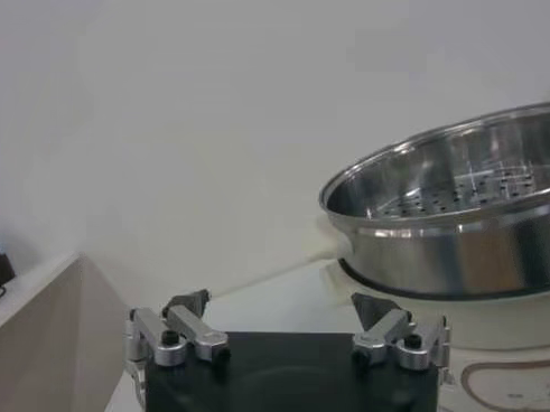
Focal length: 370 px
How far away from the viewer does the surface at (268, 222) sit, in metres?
0.757 metres

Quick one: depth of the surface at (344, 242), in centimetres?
36.5 centimetres

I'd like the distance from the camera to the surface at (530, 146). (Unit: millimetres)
458 millimetres

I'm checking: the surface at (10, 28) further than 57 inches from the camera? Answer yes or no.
no

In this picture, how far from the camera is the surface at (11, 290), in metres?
0.640 metres

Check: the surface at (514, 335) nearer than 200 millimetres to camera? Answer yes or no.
no

